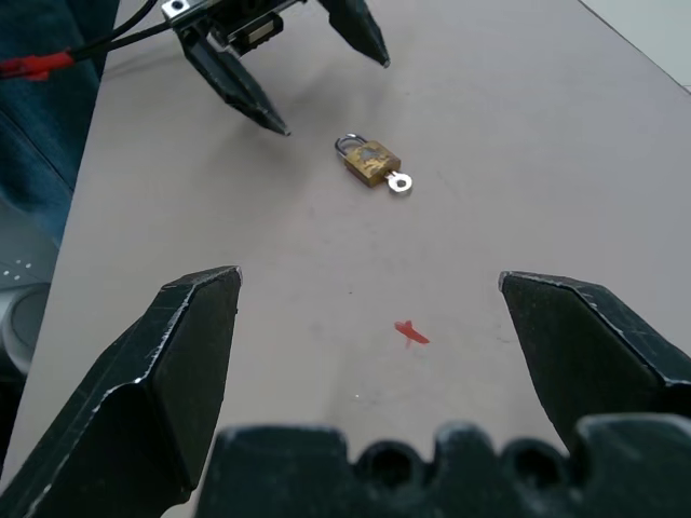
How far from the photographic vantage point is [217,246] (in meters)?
0.24

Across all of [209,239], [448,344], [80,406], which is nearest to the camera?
[80,406]

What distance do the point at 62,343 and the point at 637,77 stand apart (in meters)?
0.40

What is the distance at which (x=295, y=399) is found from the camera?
0.616ft

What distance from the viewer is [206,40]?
0.23 m

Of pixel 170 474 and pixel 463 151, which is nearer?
pixel 170 474

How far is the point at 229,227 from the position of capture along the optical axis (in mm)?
246

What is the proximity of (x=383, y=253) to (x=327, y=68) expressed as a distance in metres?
0.17

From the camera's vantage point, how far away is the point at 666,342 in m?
0.06

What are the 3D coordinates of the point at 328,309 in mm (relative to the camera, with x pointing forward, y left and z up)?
(212, 6, -25)

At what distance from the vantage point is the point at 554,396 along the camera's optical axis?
0.08 meters

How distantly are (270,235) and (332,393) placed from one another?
0.10m

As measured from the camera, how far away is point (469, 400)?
0.18 metres

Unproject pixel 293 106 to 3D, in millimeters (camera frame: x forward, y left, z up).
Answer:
(301, 33, 108)

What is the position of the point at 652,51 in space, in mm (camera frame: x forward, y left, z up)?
(312, -231, 154)

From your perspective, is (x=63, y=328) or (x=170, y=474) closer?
(x=170, y=474)

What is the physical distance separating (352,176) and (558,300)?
19.4cm

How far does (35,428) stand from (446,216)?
0.23 metres

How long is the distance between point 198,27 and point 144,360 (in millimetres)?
221

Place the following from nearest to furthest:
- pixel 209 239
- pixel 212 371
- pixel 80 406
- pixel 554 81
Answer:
pixel 80 406, pixel 212 371, pixel 209 239, pixel 554 81

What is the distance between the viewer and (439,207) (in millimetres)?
242

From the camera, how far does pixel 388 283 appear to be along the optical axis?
0.22 metres

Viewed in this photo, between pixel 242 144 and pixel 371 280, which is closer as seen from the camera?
pixel 371 280
